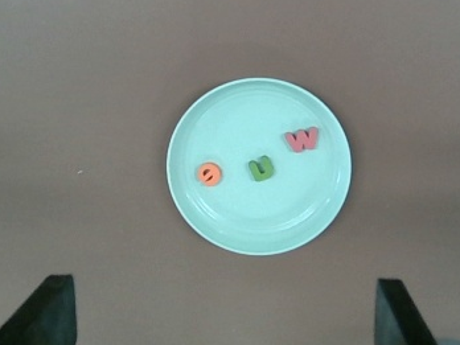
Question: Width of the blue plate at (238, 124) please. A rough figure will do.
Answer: Roughly 8 inches.

